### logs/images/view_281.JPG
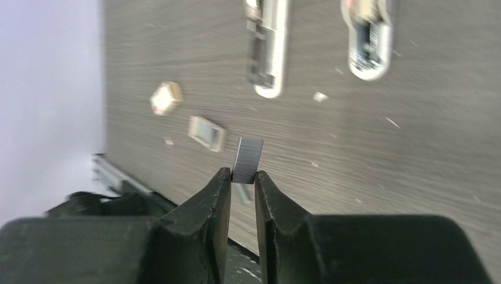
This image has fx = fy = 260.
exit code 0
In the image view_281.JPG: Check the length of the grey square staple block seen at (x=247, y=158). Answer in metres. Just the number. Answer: 0.028
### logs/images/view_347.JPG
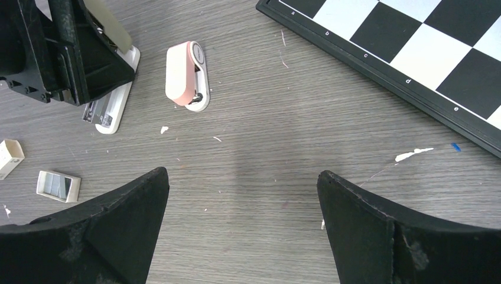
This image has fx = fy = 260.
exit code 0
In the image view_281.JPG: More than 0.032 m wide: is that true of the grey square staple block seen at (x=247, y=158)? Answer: No
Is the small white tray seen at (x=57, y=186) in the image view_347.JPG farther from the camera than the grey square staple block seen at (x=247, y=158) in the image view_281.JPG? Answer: Yes
